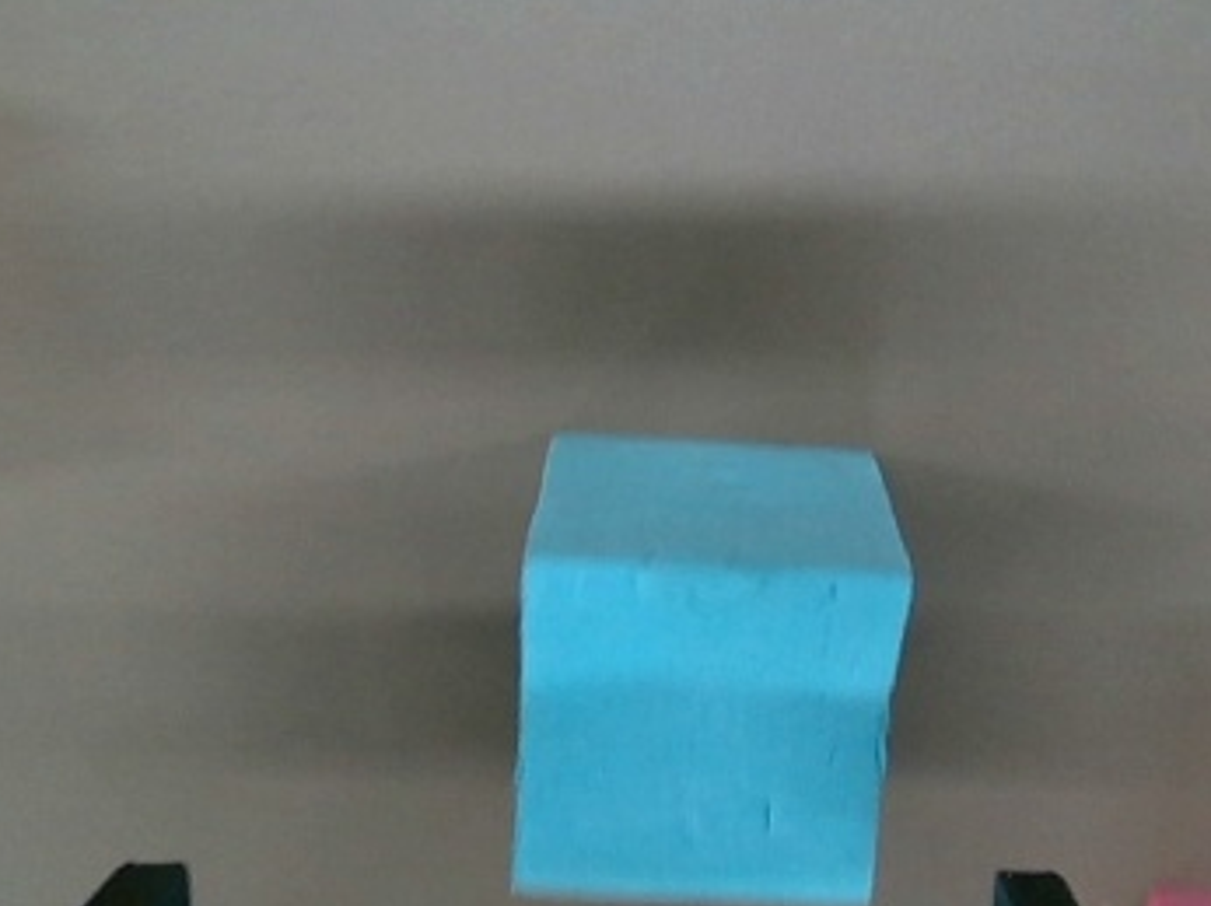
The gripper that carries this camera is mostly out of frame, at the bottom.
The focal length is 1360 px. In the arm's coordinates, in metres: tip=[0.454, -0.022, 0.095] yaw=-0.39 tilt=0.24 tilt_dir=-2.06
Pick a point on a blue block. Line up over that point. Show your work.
Blue block: pixel (715, 585)
Going straight down, the gripper lands at: (620, 707)
Offset right in the image ≈ 0.015 m
Offset up in the image ≈ 0.019 m
Image right, in the arm's axes = (cos(yaw), sin(yaw)) = (cos(-0.39), sin(-0.39)) = (0.925, -0.380)
Image up, in the arm's axes = (-sin(yaw), cos(yaw)) = (0.380, 0.925)
Move = offset right × image right + offset up × image up = 0.015 × (0.925, -0.380) + 0.019 × (0.380, 0.925) = (0.021, 0.012) m
Goal = tip + move = (0.454, -0.022) + (0.021, 0.012) = (0.475, -0.010) m
Length of the move = √(0.021² + 0.012²) = 0.024 m
Lined up before moving (within 0.02 m)? 0.024 ≥ 0.02, so no
